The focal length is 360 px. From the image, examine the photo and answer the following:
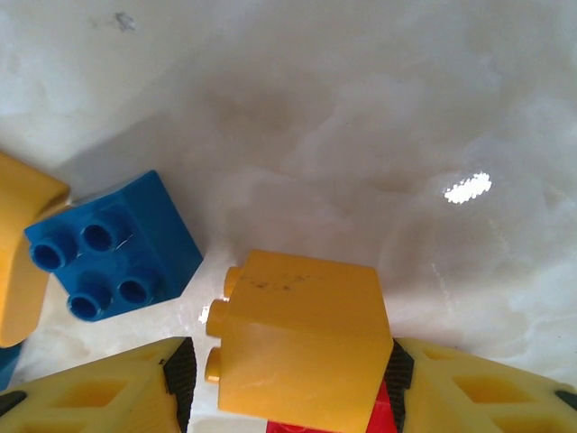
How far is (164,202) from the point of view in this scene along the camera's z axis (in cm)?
9.9

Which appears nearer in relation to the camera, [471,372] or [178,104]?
[471,372]

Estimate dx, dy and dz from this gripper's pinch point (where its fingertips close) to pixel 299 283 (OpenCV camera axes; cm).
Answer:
(0.2, -1.9, 0.1)

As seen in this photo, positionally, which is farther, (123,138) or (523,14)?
(123,138)

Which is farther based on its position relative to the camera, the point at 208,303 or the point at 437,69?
the point at 208,303

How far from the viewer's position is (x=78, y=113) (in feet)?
0.31

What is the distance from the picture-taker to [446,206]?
9.5 cm

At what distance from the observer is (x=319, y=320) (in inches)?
3.24

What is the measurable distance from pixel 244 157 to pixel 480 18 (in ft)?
0.21

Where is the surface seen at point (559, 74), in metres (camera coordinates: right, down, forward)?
(0.062, -0.033, 0.080)

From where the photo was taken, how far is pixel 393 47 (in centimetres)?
8.1

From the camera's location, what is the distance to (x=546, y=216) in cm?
9.3

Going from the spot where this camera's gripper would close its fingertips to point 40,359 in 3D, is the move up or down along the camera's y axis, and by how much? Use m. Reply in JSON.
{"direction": "down", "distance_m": 0.019}

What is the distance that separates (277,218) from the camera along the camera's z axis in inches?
4.00

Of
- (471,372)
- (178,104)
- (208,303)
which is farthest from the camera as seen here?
(208,303)

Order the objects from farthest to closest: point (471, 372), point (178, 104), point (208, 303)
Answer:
1. point (208, 303)
2. point (178, 104)
3. point (471, 372)

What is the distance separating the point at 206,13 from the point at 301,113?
32 mm

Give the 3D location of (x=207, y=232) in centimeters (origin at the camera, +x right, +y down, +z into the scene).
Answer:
(-2.4, 0.4, 10.6)

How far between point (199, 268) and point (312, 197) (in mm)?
43

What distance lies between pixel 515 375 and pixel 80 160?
0.388 feet

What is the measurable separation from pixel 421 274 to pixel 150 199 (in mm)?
79

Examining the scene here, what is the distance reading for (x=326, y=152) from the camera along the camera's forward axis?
0.09m

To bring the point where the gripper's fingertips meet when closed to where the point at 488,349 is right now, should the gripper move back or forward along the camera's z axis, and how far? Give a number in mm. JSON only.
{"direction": "forward", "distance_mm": 20}

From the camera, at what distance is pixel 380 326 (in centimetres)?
8.3

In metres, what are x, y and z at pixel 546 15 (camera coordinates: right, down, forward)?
(0.056, -0.044, 0.076)

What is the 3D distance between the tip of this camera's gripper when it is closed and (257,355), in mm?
13
